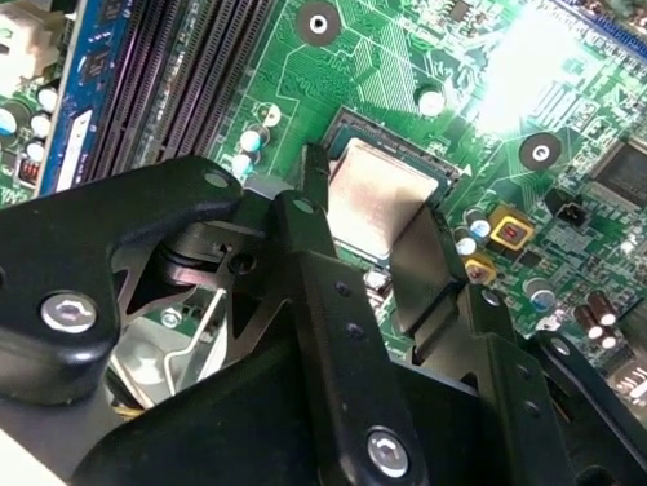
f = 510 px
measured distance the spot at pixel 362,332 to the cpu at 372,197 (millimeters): 82
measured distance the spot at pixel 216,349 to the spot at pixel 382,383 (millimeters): 118
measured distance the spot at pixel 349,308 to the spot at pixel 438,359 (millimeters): 44
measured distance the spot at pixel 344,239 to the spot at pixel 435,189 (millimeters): 34
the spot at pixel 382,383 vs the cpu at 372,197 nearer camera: spot at pixel 382,383
